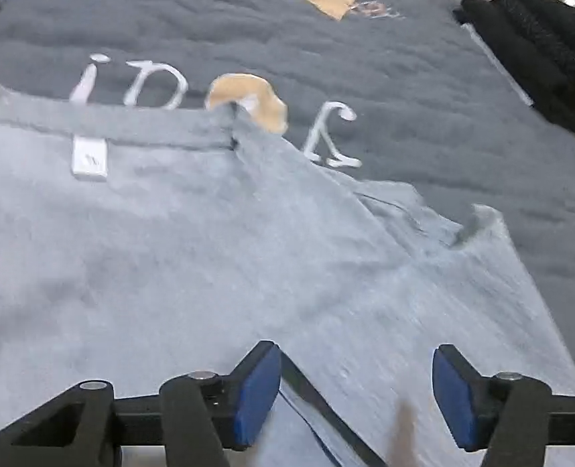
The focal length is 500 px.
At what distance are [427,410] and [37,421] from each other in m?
0.154

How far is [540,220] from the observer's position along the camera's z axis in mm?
381

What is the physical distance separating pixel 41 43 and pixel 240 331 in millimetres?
227

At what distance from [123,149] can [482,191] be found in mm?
270

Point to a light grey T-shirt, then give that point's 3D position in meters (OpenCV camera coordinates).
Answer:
(87, 252), at (-0.080, 0.007, 0.189)

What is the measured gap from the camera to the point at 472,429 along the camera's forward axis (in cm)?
9.2

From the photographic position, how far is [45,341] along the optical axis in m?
0.158

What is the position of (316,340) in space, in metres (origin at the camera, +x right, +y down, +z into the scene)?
(0.011, 0.044, 0.202)

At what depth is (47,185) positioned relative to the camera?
0.660ft

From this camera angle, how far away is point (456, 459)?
174 mm

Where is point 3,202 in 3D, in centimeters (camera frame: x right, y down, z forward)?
(-12.0, -1.3, 18.5)

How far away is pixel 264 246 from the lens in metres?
0.233

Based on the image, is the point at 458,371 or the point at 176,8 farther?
the point at 176,8

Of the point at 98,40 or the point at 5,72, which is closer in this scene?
the point at 5,72

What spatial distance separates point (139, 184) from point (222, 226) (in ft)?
0.145

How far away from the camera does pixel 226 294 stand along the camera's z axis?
20.6cm

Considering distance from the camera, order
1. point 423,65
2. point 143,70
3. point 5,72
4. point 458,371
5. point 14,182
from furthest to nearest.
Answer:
point 423,65 > point 143,70 > point 5,72 > point 14,182 > point 458,371

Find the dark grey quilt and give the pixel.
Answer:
(409, 70)

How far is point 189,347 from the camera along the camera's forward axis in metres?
0.182
